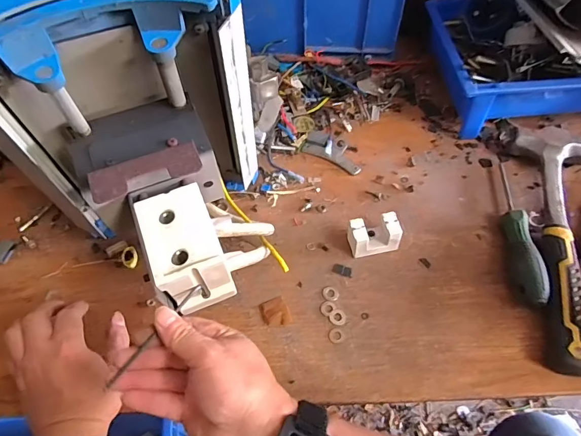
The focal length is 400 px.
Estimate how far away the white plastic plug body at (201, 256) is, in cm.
34.3
